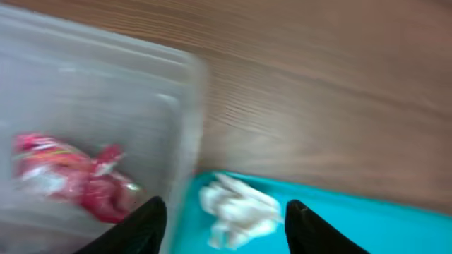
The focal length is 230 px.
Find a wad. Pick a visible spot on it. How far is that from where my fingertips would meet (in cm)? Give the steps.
Where the fingertips would meet: pixel (224, 208), depth ≈ 9.5 cm
Wad: pixel (236, 211), depth ≈ 22.8 cm
Ahead = object depth - fingertip depth = 22.8 - 9.5 = 13.3 cm
Right of the fingertips ≈ 1.1 cm
Down from the fingertips ≈ 5.0 cm
Total distance = √(ahead² + right² + down²) = √(13.3² + 1.1² + 5.0²) = 14.3 cm
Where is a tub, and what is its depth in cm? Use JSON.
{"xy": [185, 121], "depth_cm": 28.0}
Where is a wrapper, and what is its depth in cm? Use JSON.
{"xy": [70, 176], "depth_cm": 24.2}
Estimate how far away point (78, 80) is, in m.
0.273
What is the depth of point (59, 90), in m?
0.270
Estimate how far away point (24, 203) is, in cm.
25.4
